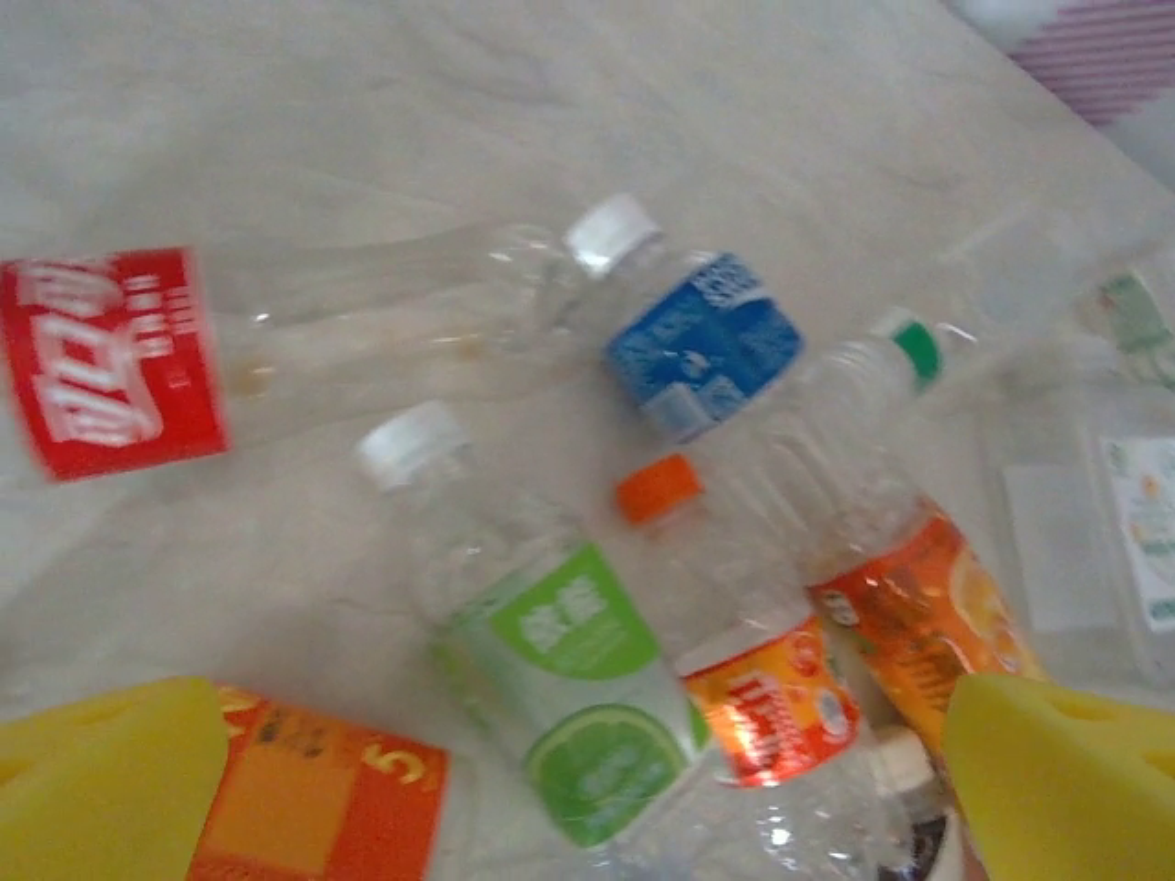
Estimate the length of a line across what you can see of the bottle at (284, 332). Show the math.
Real size ~ 6.7 cm
Endpoints: (278, 254), (292, 432)
Size in pixels = sqrt((292 - 278)**2 + (432 - 254)**2) = 179 px
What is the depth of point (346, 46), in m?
0.29
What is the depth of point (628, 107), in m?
0.34
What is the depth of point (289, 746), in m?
0.18
